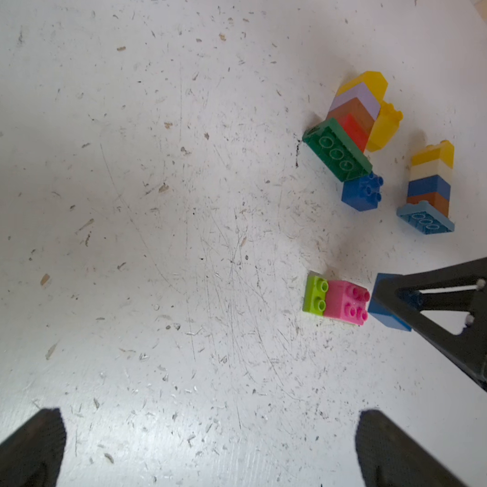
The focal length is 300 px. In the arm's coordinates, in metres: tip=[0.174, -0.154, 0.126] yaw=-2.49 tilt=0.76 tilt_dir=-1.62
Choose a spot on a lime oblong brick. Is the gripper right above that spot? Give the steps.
Lime oblong brick: pixel (316, 284)
Going straight down, the gripper lands at: (115, 353)
Offset right in the picture ~ 0.174 m
Offset up in the picture ~ 0.041 m
Picture right, in the arm's axes = (cos(yaw), sin(yaw)) = (cos(-2.49), sin(-2.49)) = (-0.795, -0.606)
Picture up, in the arm's axes = (-sin(yaw), cos(yaw)) = (0.606, -0.795)
Move = offset right * picture right + offset up * picture up = 0.174 * (-0.795, -0.606) + 0.041 * (0.606, -0.795) = (-0.113, -0.138) m
Goal = tip + move = (0.174, -0.154) + (-0.113, -0.138) = (0.061, -0.292) m
Length of the move = sqrt((-0.113)**2 + (-0.138)**2) = 0.178 m
Lined up (within 0.02 m)? 0.178 >= 0.02, so no
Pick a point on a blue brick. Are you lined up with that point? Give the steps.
Blue brick: pixel (362, 195)
Going straight down, the gripper lands at: (115, 353)
Offset right in the picture ~ 0.226 m
Offset up in the picture ~ 0.121 m
Picture right, in the arm's axes = (cos(yaw), sin(yaw)) = (cos(-2.49), sin(-2.49)) = (-0.795, -0.606)
Picture up, in the arm's axes = (-sin(yaw), cos(yaw)) = (0.606, -0.795)
Move = offset right * picture right + offset up * picture up = 0.226 * (-0.795, -0.606) + 0.121 * (0.606, -0.795) = (-0.106, -0.233) m
Goal = tip + move = (0.174, -0.154) + (-0.106, -0.233) = (0.068, -0.387) m
Length of the move = sqrt((-0.106)**2 + (-0.233)**2) = 0.256 m
Lined up (within 0.02 m)? 0.256 >= 0.02, so no
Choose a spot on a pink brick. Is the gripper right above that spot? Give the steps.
Pink brick: pixel (346, 298)
Going straight down, the gripper lands at: (115, 353)
Offset right in the picture ~ 0.195 m
Offset up in the picture ~ 0.030 m
Picture right, in the arm's axes = (cos(yaw), sin(yaw)) = (cos(-2.49), sin(-2.49)) = (-0.795, -0.606)
Picture up, in the arm's axes = (-sin(yaw), cos(yaw)) = (0.606, -0.795)
Move = offset right * picture right + offset up * picture up = 0.195 * (-0.795, -0.606) + 0.030 * (0.606, -0.795) = (-0.137, -0.142) m
Goal = tip + move = (0.174, -0.154) + (-0.137, -0.142) = (0.037, -0.296) m
Length of the move = sqrt((-0.137)**2 + (-0.142)**2) = 0.197 m
Lined up (within 0.02 m)? 0.197 >= 0.02, so no
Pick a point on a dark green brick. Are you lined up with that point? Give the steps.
Dark green brick: pixel (328, 141)
Going straight down, the gripper lands at: (115, 353)
Offset right in the picture ~ 0.182 m
Offset up in the picture ~ 0.163 m
Picture right, in the arm's axes = (cos(yaw), sin(yaw)) = (cos(-2.49), sin(-2.49)) = (-0.795, -0.606)
Picture up, in the arm's axes = (-sin(yaw), cos(yaw)) = (0.606, -0.795)
Move = offset right * picture right + offset up * picture up = 0.182 * (-0.795, -0.606) + 0.163 * (0.606, -0.795) = (-0.046, -0.240) m
Goal = tip + move = (0.174, -0.154) + (-0.046, -0.240) = (0.128, -0.394) m
Length of the move = sqrt((-0.046)**2 + (-0.240)**2) = 0.244 m
Lined up (within 0.02 m)? 0.244 >= 0.02, so no
